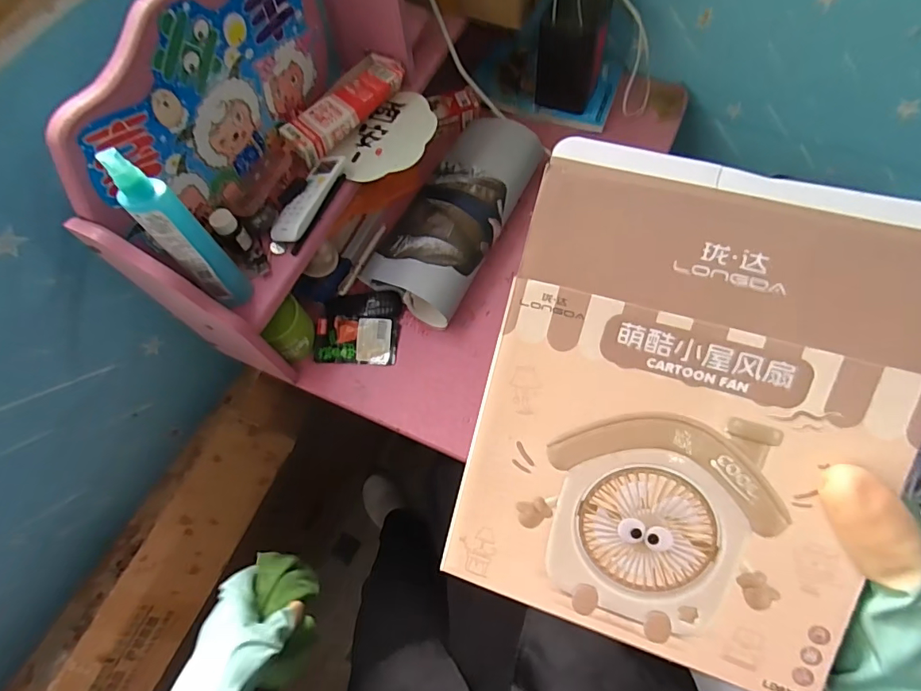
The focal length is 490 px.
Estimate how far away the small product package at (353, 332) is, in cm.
67.4
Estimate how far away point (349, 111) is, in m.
0.61
